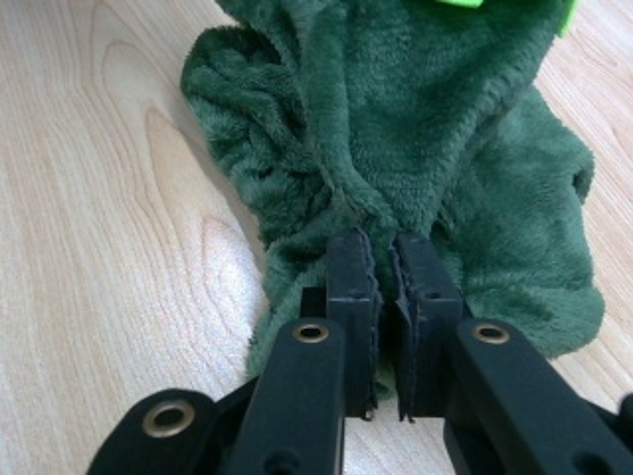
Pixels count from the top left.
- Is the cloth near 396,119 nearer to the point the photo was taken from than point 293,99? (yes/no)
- yes
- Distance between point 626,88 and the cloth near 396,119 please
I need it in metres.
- 0.239 metres
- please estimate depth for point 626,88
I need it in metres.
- 0.259 metres
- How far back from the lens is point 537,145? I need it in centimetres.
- 10.8 centimetres
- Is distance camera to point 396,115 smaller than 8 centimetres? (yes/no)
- no
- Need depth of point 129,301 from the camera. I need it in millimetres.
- 141 millimetres
